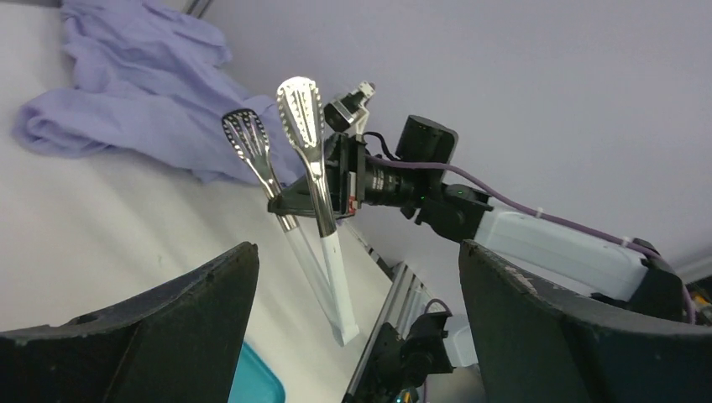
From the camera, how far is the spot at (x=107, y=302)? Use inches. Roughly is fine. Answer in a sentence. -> The camera sees the spot at (x=107, y=302) at a depth of 14 inches.
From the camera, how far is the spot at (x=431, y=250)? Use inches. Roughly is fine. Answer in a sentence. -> The camera sees the spot at (x=431, y=250) at a depth of 33 inches.
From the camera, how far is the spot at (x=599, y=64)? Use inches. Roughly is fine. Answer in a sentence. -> The camera sees the spot at (x=599, y=64) at a depth of 24 inches.
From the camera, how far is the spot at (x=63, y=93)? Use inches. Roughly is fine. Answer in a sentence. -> The camera sees the spot at (x=63, y=93) at a depth of 15 inches.
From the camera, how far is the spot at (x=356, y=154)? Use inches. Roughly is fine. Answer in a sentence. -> The camera sees the spot at (x=356, y=154) at a depth of 17 inches.
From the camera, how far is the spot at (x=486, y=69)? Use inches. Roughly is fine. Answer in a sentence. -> The camera sees the spot at (x=486, y=69) at a depth of 26 inches.
